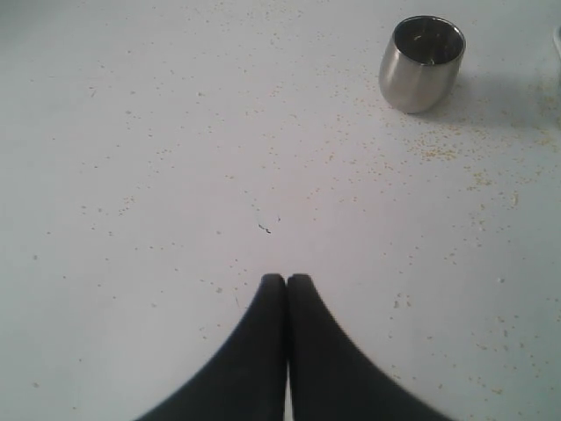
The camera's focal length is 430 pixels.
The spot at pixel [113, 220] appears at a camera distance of 40.7 centimetres.
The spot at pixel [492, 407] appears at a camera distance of 32.8 centimetres.
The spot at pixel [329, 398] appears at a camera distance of 6.5 centimetres.
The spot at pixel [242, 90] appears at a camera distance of 47.8 centimetres.
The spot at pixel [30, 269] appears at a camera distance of 38.7 centimetres.
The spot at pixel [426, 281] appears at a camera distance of 37.3 centimetres.
